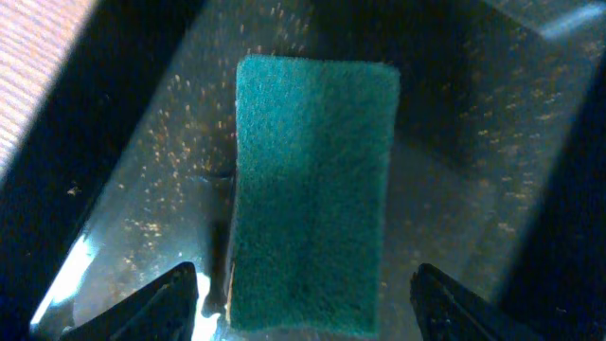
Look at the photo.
Query: Find the sponge. Give the pixel, then the depth in inches.
Result: (312, 189), 3.9 inches
